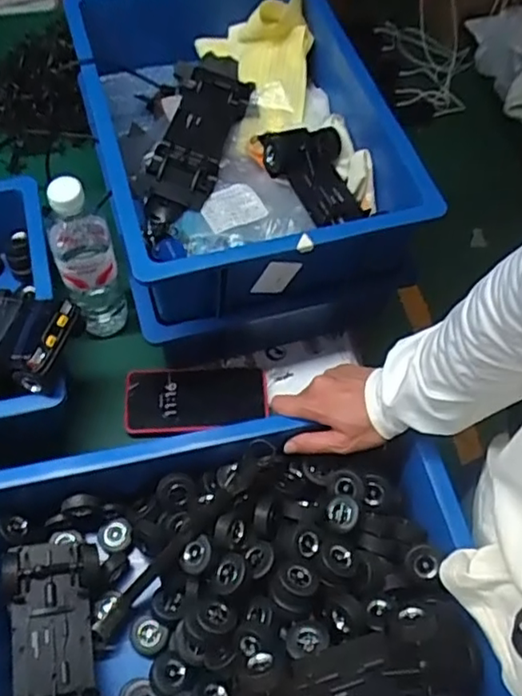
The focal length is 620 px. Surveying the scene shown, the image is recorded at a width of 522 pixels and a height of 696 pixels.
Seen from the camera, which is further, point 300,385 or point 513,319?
point 300,385

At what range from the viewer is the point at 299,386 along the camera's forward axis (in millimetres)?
751

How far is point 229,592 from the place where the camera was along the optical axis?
1.799ft

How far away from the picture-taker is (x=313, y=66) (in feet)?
2.919

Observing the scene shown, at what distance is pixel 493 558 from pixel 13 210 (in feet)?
2.121

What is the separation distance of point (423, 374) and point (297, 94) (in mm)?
438

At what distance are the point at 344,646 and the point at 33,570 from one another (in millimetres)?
286

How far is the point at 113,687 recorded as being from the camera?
1.876ft

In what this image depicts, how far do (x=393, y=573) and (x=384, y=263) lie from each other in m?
0.313

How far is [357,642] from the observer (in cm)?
51.4

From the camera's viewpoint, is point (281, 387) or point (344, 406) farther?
point (281, 387)

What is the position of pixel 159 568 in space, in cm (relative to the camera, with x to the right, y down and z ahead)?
(-9.8, 21.2, 59.0)

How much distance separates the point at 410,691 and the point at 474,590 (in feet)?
0.321

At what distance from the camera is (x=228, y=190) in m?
0.732

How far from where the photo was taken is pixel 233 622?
54.5cm

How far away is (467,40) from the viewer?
2.174 meters

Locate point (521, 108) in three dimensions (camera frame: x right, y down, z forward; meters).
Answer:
(0.766, -0.704, 1.869)

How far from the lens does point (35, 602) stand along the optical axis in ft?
1.819

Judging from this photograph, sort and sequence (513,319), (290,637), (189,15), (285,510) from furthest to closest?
(189,15)
(285,510)
(290,637)
(513,319)

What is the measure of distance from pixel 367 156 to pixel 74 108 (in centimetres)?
46.4

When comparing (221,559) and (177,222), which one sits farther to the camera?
(177,222)

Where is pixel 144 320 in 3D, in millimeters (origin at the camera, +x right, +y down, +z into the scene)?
(-124, -29, 654)

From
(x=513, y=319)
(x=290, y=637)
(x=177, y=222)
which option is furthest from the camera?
(x=177, y=222)
